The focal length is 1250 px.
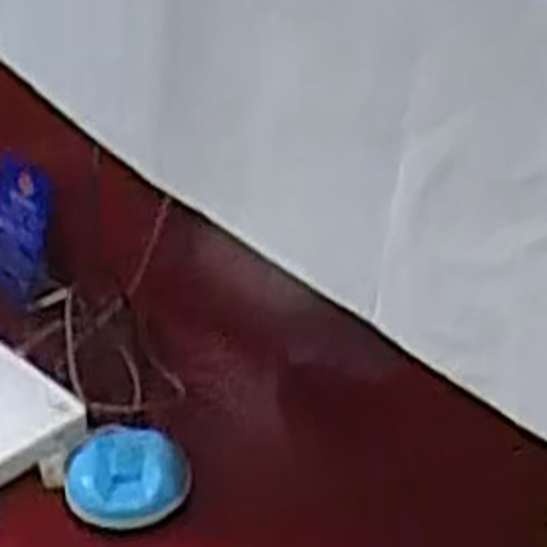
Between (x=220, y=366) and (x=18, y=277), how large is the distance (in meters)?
0.363

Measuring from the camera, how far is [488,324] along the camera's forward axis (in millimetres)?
739

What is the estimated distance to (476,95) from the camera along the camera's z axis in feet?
2.274

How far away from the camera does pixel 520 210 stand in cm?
67.8

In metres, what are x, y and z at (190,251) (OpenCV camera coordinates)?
(-0.084, -0.023, 1.287)

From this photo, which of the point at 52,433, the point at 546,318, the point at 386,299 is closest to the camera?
the point at 546,318

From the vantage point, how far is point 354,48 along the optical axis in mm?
1473

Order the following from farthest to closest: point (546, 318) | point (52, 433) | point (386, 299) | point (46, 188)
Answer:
point (46, 188) → point (52, 433) → point (386, 299) → point (546, 318)

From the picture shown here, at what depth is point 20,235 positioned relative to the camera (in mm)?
1514

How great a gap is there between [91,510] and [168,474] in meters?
0.076

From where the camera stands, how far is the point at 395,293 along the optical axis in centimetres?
79.1

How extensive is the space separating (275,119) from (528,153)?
1.104 m

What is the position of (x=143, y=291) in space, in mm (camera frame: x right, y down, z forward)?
(-134, 17, 1312)

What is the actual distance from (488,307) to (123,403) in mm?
677

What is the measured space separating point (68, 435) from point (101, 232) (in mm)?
322

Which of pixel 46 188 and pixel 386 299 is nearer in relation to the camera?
pixel 386 299

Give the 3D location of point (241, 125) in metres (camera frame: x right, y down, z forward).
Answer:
(-0.045, -0.210, 1.772)

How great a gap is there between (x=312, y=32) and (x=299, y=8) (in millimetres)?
36

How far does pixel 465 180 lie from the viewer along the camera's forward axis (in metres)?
0.693

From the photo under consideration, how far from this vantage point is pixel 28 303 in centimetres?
146.4

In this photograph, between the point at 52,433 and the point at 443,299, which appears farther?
the point at 52,433

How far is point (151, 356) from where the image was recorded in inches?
51.94
